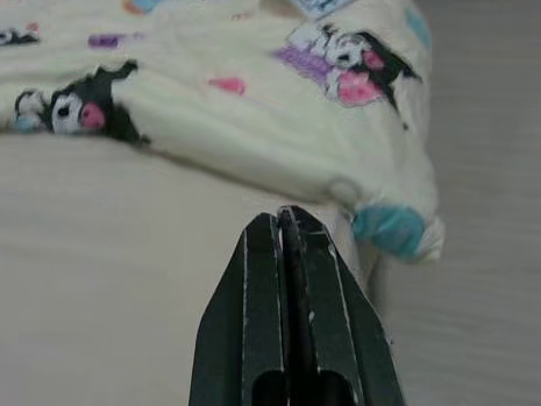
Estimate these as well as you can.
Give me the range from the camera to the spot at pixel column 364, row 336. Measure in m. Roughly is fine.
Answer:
0.08
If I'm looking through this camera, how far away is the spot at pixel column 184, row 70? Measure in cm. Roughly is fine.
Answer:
74
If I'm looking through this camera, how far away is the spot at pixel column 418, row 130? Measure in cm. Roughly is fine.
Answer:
73
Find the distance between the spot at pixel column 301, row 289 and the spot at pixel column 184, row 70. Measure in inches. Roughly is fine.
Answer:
28
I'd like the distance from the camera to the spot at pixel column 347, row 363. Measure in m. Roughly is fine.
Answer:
0.07
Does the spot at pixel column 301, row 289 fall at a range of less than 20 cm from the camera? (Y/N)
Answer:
Y
